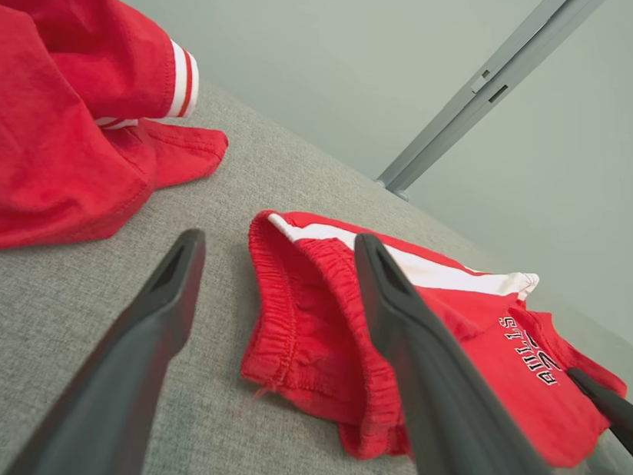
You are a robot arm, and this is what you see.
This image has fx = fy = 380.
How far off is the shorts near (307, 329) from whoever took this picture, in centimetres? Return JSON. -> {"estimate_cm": 17.3}
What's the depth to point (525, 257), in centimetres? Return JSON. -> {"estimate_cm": 85.1}
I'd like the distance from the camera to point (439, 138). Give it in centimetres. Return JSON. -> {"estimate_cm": 67.1}
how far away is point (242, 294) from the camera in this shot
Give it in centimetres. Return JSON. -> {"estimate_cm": 19.1}
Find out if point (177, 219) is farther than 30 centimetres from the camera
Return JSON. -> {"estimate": false}
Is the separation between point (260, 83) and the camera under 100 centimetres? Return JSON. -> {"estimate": true}
